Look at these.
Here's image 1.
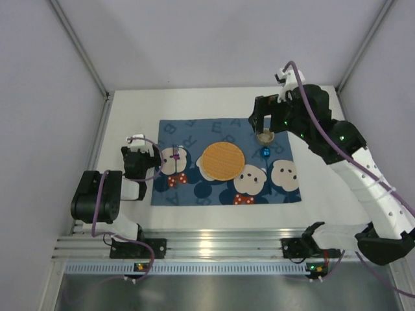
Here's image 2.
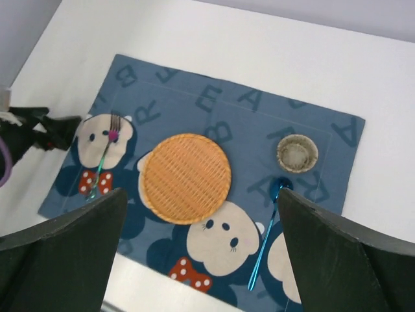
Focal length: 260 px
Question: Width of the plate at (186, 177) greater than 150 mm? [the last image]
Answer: Yes

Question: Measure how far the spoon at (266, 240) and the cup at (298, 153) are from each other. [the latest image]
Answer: 176 mm

